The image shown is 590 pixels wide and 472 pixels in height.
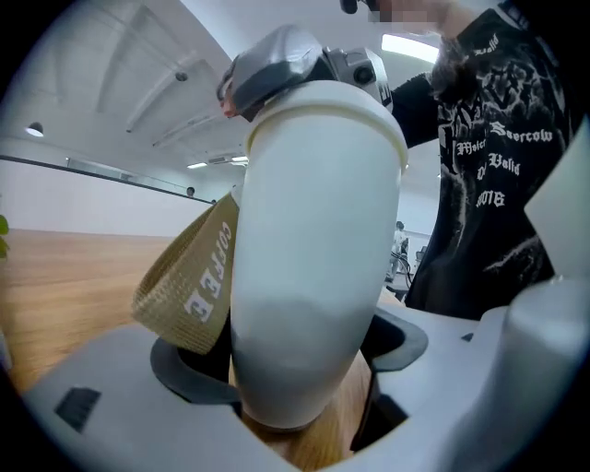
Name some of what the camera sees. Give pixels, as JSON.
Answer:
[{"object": "tan strap", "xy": [189, 277]}, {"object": "white travel cup", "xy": [313, 268]}]

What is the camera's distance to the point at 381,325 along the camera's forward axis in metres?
0.072

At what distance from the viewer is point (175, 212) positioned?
634 mm

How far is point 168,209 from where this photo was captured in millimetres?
585

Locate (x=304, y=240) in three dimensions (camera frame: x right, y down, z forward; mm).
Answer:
(4, 2, 56)

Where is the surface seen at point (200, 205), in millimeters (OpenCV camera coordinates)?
(-617, -191, 792)

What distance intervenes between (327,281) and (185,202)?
3.062 feet

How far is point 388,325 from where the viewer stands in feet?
0.221

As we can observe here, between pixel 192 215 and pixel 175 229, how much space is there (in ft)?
0.450

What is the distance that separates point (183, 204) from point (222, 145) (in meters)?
4.698

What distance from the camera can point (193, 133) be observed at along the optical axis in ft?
10.446

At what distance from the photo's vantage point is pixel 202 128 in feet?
10.055

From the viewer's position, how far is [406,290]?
73.7cm

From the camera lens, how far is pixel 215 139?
3.633 m
